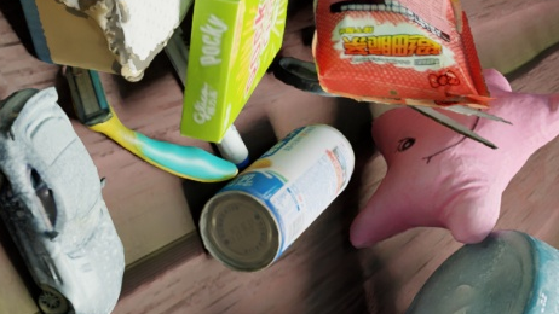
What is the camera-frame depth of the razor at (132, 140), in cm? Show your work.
Edges: (63, 67), (231, 179)
Real size across the line of sight ≈ 11.2 cm
Apparent size = √((231 − 63)² + (179 − 67)²) = 202 px
Focal length ≈ 1110 px
Depth = focal length × real size / apparent size = 1110 × 11.2 / 202 = 61.5 cm
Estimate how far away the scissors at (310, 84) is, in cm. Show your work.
Edges: (304, 61), (491, 148)
Real size across the line of sight ≈ 14.7 cm
Apparent size = √((491 − 304)² + (148 − 61)²) = 206 px
Depth = focal length × real size / apparent size = 1110 × 14.7 / 206 = 79.2 cm
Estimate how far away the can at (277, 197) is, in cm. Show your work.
Edges: (211, 257), (348, 140)
Real size across the line of sight ≈ 11.4 cm
Apparent size = √((348 − 211)² + (257 − 140)²) = 180 px
Depth = focal length × real size / apparent size = 1110 × 11.4 / 180 = 70.3 cm
